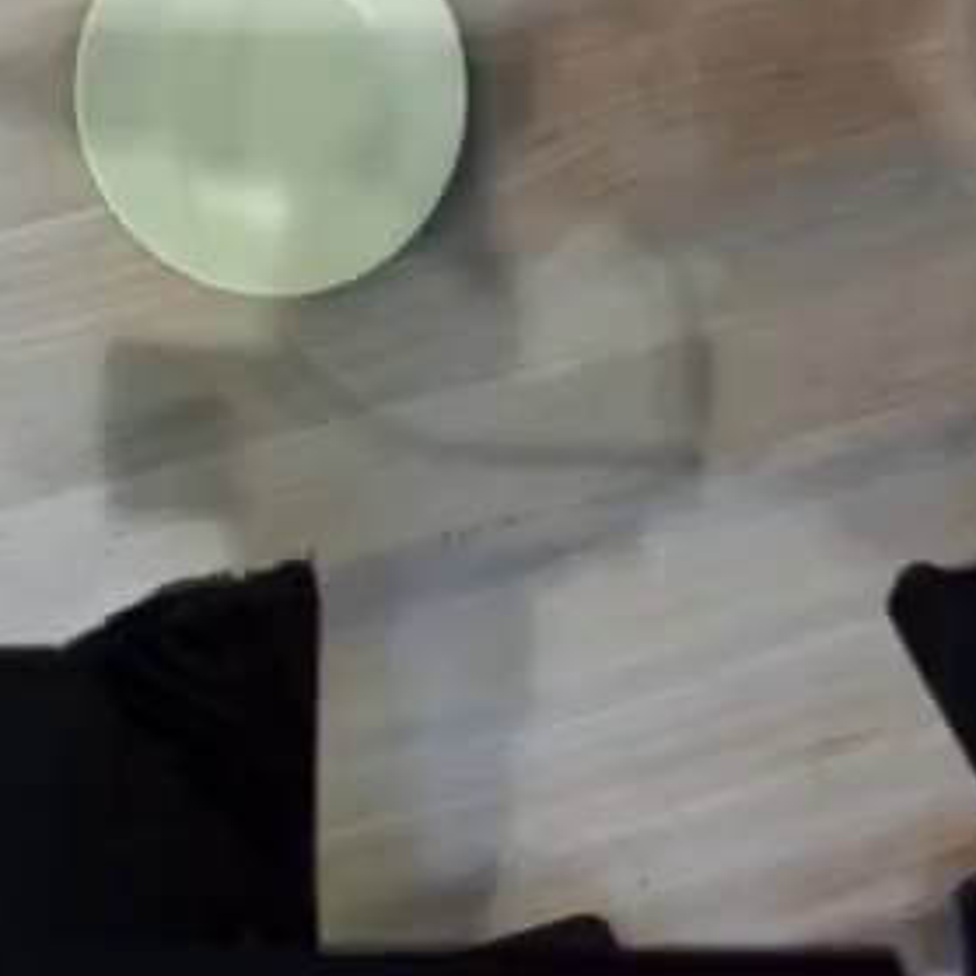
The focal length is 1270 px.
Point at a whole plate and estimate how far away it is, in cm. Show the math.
Pixel: (267, 92)
Endpoints: (75, 92), (467, 92)
Size in pixels = 467 - 75 = 392 px
Physical size ~ 11.5 cm
Distance from the camera = focal length * physical size / size in pixels = 1270 * 11.5 / 392 = 37.3 cm
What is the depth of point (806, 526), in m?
0.429
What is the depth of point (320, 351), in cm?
40.1
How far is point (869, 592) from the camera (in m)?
0.437
